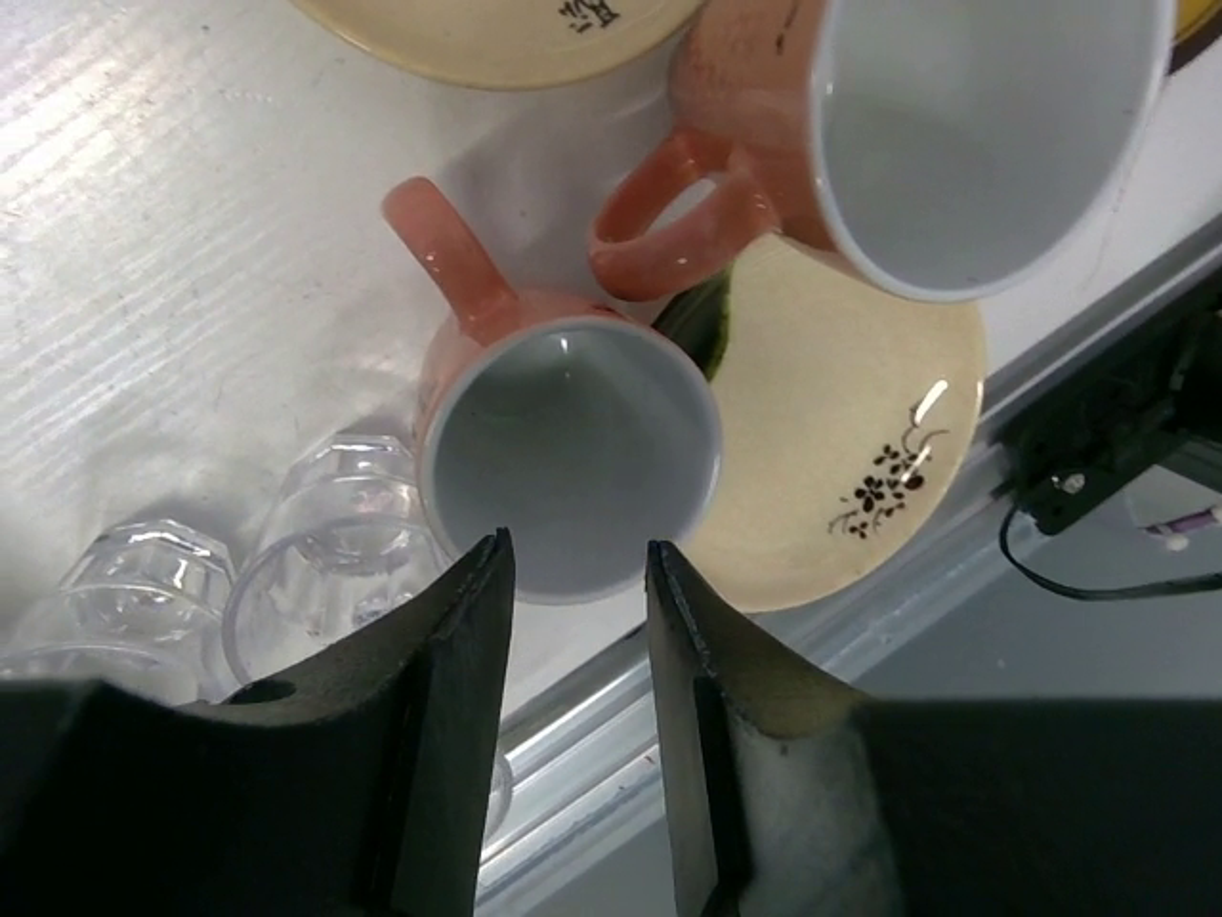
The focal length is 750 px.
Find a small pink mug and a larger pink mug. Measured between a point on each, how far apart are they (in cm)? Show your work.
Small pink mug: at (569, 428), depth ≈ 19.3 cm
Larger pink mug: at (936, 142), depth ≈ 18.2 cm
Difference across the image ≈ 11.4 cm
Depth difference = 19.3 - 18.2 = 1.1 cm
Distance = sqrt(difference across the image^2 + depth difference^2) = sqrt(11.4^2 + 1.1^2) = 11.5 cm
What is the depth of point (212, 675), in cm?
25.5
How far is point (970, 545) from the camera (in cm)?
34.4
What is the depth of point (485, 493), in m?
0.174
